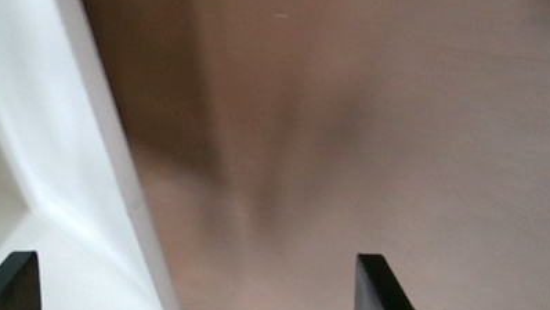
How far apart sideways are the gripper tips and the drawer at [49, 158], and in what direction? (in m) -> Approximately 0.127 meters left.
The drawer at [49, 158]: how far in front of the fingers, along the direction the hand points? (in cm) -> Roughly 23.6 centimeters ahead of the tips.
